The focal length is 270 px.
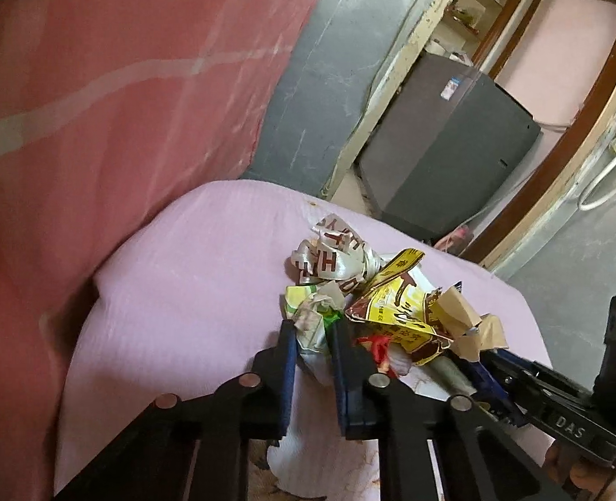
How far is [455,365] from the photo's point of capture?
14.1cm

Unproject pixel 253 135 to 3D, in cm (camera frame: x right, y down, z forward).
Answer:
(-9.5, -20.2, 43.9)

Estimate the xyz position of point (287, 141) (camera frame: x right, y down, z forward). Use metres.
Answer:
(-0.049, -0.254, 0.599)

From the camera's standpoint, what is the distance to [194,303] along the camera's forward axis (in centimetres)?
12.3

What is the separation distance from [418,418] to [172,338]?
0.103 m

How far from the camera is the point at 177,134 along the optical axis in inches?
5.60

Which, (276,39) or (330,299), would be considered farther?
(276,39)

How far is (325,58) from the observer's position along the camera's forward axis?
45.8 centimetres

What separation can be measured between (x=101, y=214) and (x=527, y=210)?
43.96 inches

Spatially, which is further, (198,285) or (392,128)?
(392,128)

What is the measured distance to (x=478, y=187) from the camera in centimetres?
106.1

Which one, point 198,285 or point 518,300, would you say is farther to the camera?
point 518,300

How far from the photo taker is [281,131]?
0.581 meters

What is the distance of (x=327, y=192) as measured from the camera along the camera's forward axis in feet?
2.306

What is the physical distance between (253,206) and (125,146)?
0.368 feet

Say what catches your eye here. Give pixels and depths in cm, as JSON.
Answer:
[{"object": "white wrapper", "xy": [309, 336], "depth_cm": 11.4}, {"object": "pink bed", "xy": [185, 270], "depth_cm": 13.8}]

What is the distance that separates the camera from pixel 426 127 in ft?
3.199

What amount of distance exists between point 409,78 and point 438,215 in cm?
73.2
